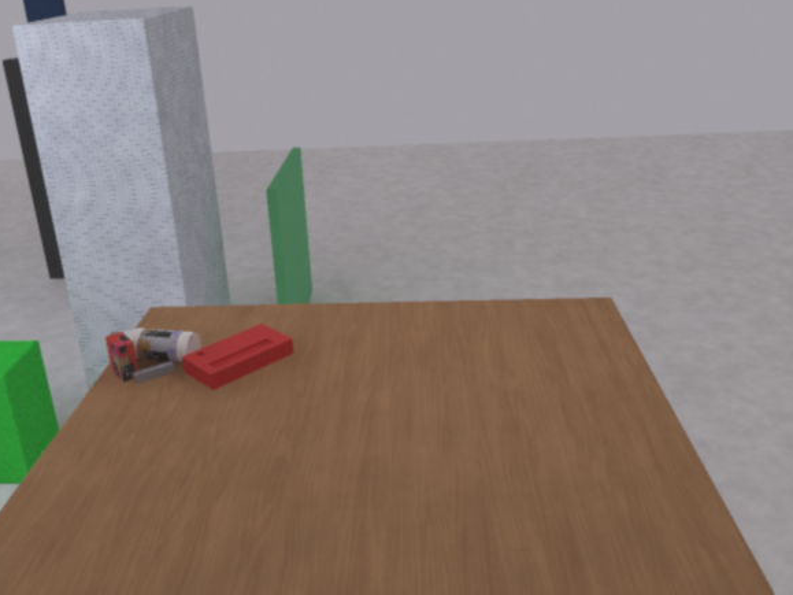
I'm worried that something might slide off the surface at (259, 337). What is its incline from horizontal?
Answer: 4 degrees
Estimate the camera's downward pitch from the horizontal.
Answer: 24 degrees
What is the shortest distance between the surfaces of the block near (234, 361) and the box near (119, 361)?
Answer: 5.9 cm
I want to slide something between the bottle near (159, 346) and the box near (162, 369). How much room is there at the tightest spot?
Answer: 0.6 cm
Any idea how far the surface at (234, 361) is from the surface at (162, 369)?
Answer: 10.3 cm
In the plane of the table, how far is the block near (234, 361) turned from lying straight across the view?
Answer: 45 degrees
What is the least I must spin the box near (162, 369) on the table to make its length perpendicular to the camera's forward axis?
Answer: 33 degrees
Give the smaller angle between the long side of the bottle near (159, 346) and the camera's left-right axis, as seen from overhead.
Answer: 12 degrees
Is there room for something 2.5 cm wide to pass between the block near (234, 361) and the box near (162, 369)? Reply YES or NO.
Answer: NO
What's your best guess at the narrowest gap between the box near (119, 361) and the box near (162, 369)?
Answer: 0.7 cm
